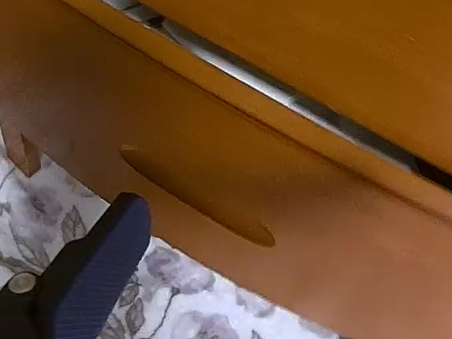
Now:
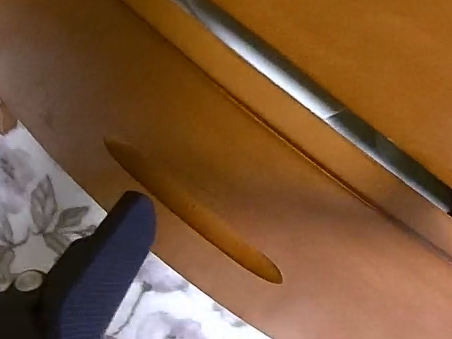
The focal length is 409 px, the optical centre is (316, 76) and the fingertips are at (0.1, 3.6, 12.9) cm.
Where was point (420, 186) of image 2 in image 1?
[385, 154]
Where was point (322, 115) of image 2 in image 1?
[289, 104]
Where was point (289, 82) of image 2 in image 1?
[254, 80]
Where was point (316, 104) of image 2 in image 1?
[278, 95]
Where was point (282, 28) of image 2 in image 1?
[240, 40]
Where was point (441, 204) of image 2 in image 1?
[405, 166]
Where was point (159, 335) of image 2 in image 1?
[191, 332]
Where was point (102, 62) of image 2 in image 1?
[108, 89]
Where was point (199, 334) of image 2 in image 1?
[228, 327]
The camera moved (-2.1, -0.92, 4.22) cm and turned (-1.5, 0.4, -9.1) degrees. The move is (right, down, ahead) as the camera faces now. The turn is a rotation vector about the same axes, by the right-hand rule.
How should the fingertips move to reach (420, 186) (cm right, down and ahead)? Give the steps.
In image 1: (385, 154)
Lens distortion: too large to triangulate
Estimated depth: about 14.5 cm
Right of the camera: about 3.9 cm
Down from the camera: about 4.1 cm
From the fingertips = (right, down, depth) - fingertips = (3.9, 4.1, 14.5) - (0.1, 3.6, 12.9) = (3.8, 0.5, 1.6) cm
Is that point where the fingertips would close? maybe
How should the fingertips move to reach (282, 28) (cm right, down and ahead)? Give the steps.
In image 1: (240, 40)
Lens distortion: small
Corrected for the turn = (240, 40) rotated by (1.5, -0.4, 9.1) degrees = (244, 17)
Shift in x = 244 - 282 = -38 px
Pixels from centre = 244 - 316 = -72 px
Depth = (focal length * move right - pixels from centre * move ahead) / shift = (409 * (-2.1) - (-72) * 4.22) / (-38) = (-858.9 - (-303.84)) / (-38) = -555.06 / (-38) = 14.6 cm
Right of the camera = (x - centre x) * depth / focal length = (282 - 316) * 14.6 / 409 = -1.2 cm
Down from the camera = (y - centre y) * depth / focal length = (28 - 76) * 14.6 / 409 = -1.7 cm
From the fingertips = (right, down, depth) - fingertips = (-1.2, -1.7, 14.6) - (0.1, 3.6, 12.9) = (-1.3, -5.3, 1.7) cm
Is that point where the fingertips would close? no
